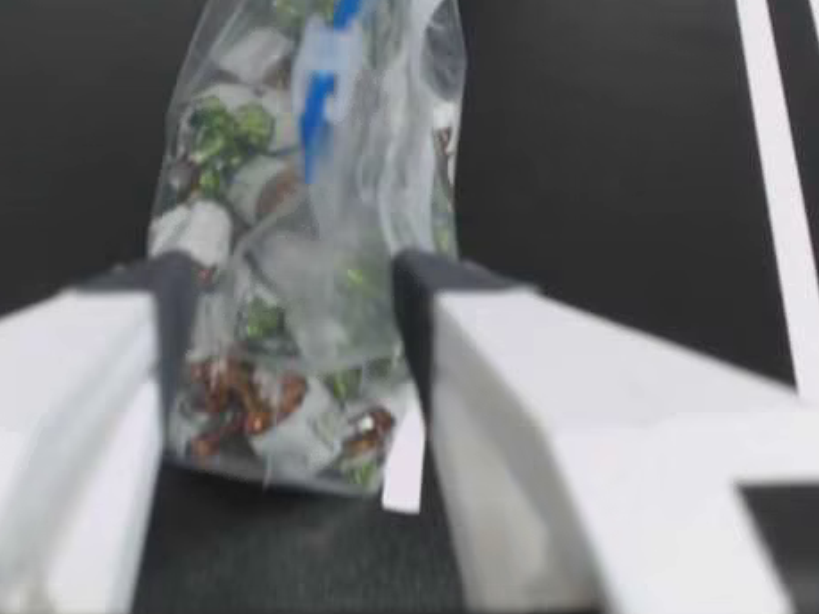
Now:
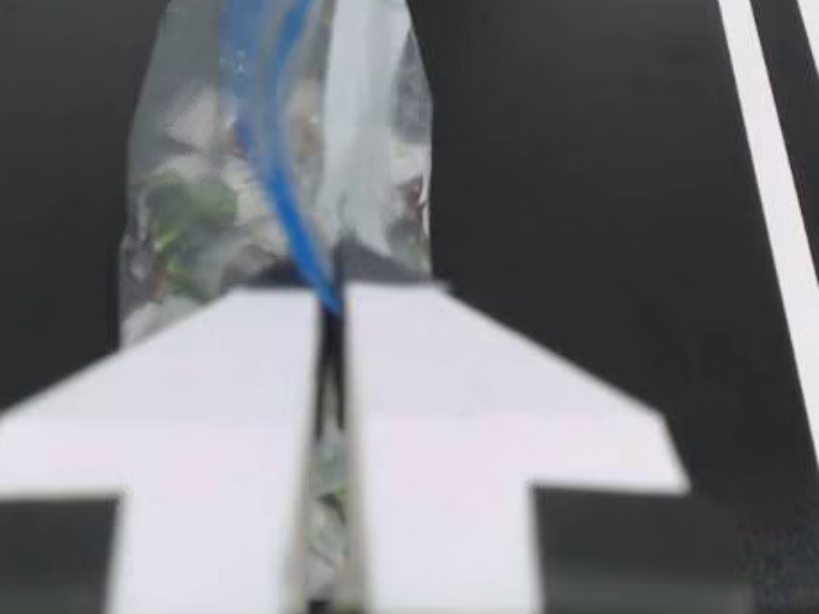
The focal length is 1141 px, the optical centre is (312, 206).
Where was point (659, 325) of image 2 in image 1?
[662, 276]
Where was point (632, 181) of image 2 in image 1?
[645, 146]
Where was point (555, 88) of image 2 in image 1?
[579, 58]
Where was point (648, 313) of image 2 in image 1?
[653, 265]
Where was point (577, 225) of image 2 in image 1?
[591, 182]
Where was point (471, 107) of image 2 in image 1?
[499, 70]
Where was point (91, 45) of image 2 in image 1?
out of view
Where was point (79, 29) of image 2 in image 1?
out of view
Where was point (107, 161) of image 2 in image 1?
[160, 91]
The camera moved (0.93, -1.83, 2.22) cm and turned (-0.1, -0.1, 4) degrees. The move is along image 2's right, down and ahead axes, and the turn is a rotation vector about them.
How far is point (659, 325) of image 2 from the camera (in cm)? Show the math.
Same point in image 1: (662, 276)
Lens distortion: small
Without the rotation = (662, 276) rotated by (0.1, 0.1, -4) degrees = (668, 249)
Shift in y = 249 − 325 = -76 px
Pixels from centre = 249 − 206 = 43 px
Depth = (focal length × move down − pixels from centre × move ahead) / shift = (1141 × (-1.83) − 43 × 2.22) / (-76) = (-2088.03 − 95.46) / (-76) = -2183.49 / (-76) = 28.7 cm
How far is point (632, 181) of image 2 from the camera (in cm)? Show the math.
Same point in image 1: (645, 146)
Lens distortion: small
Without the rotation = (645, 146) rotated by (0.1, 0.1, -4) degrees = (642, 121)
Shift in y = 121 − 181 = -60 px
Pixels from centre = 121 − 206 = -85 px
Depth = (focal length × move down − pixels from centre × move ahead) / shift = (1141 × (-1.83) − (-85) × 2.22) / (-60) = (-2088.03 − (-188.7)) / (-60) = -1899.33 / (-60) = 31.7 cm
